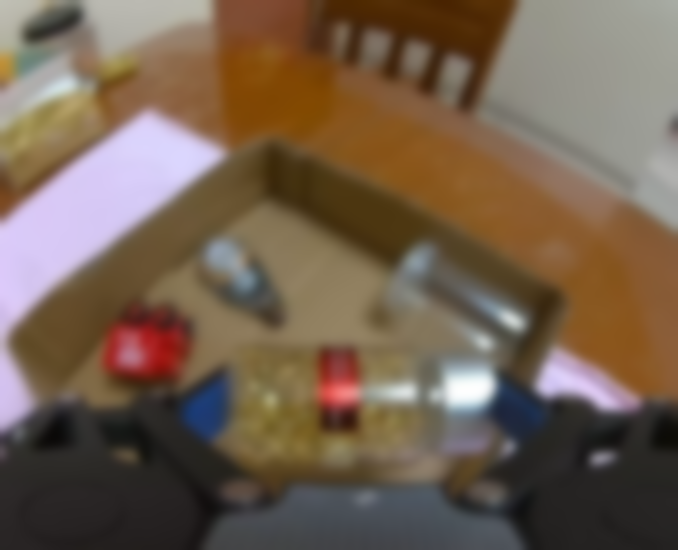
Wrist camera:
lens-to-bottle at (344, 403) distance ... 4.5 in.
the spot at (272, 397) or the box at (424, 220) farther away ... The box at (424, 220).
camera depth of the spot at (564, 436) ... 2.7 in.
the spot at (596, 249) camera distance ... 14.2 in.
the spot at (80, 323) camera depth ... 9.4 in.
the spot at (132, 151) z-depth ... 15.9 in.
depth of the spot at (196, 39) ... 23.2 in.
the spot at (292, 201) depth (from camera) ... 13.7 in.
